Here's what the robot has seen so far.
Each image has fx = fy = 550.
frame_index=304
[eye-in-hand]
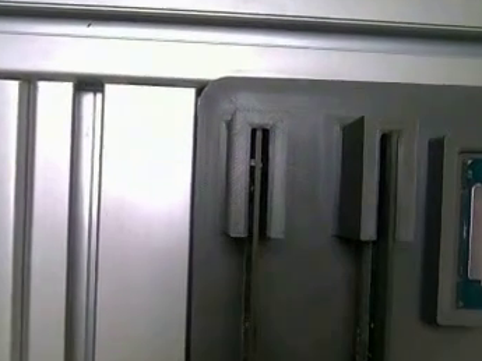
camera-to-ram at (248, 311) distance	16.8 cm
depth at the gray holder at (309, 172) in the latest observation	17.5 cm
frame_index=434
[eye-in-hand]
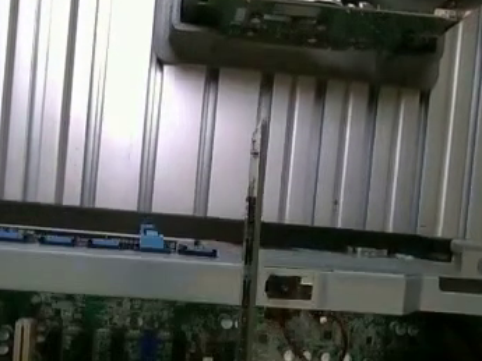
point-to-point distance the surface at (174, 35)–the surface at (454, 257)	22.9 cm
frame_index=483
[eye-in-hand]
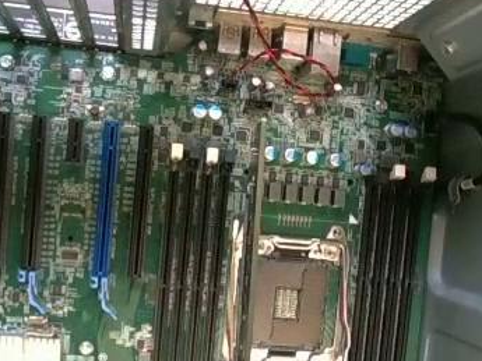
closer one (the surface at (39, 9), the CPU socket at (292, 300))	the surface at (39, 9)
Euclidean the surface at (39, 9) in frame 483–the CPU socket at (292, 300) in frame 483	21.7 cm
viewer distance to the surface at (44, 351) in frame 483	30.4 cm
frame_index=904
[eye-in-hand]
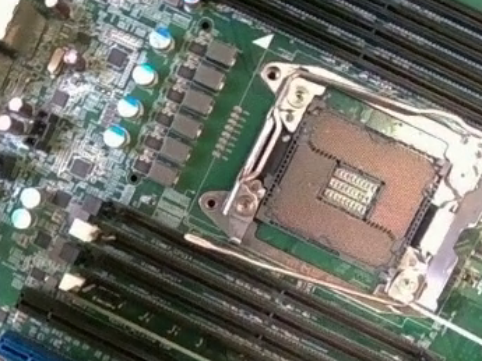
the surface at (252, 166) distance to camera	21.8 cm
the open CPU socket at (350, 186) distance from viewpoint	22.0 cm
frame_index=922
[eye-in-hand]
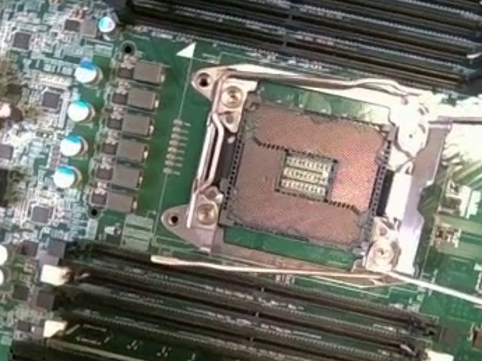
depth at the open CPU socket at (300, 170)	21.9 cm
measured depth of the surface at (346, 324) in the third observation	34.5 cm
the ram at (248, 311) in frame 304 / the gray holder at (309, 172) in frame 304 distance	4.8 cm
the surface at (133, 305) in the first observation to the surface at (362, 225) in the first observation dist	7.6 cm
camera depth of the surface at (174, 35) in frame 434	36.2 cm
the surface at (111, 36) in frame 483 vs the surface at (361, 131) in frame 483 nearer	the surface at (111, 36) in frame 483
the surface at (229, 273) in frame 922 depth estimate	21.5 cm
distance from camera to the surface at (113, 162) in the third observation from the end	31.6 cm
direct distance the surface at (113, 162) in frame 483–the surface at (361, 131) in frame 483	15.5 cm
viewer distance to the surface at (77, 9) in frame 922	22.0 cm
